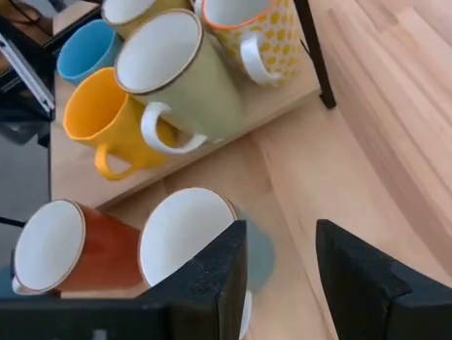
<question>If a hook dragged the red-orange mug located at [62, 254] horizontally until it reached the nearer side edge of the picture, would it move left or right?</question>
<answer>left</answer>
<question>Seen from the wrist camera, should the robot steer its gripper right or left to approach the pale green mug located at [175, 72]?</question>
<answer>left</answer>
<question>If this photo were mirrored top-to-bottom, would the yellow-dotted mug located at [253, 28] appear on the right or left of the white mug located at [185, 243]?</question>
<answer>right</answer>
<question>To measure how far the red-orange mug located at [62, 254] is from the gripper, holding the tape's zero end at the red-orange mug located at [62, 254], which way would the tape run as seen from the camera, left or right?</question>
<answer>right</answer>
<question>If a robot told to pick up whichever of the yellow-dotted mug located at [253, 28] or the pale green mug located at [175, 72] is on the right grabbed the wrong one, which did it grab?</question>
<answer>the pale green mug</answer>
